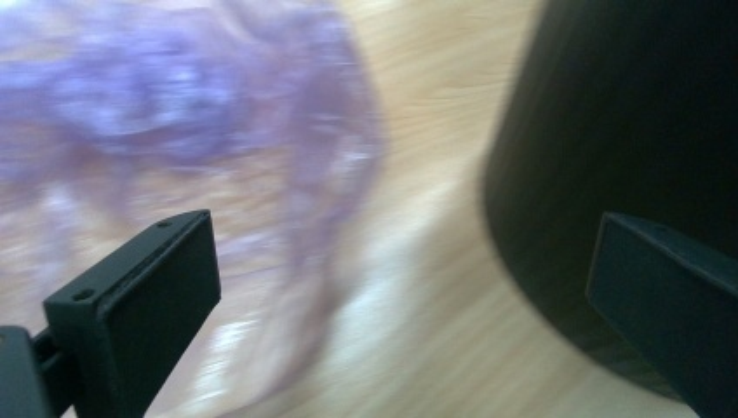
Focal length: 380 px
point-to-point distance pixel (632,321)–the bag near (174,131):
10 inches
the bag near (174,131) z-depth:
10 inches
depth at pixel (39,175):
9 inches
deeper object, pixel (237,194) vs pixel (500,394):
pixel (237,194)
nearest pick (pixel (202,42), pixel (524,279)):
pixel (524,279)
